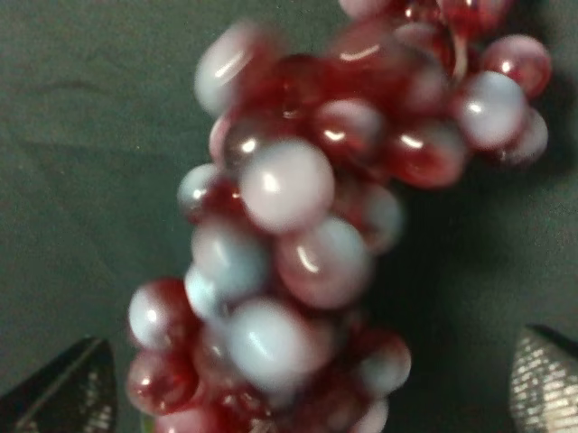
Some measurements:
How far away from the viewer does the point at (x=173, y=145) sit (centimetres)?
22.3
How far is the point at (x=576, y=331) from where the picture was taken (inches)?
8.0
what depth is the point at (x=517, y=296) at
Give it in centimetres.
20.5
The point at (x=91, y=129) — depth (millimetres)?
228
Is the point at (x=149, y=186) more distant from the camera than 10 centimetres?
Yes.
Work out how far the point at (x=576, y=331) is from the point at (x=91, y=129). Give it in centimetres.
20.6
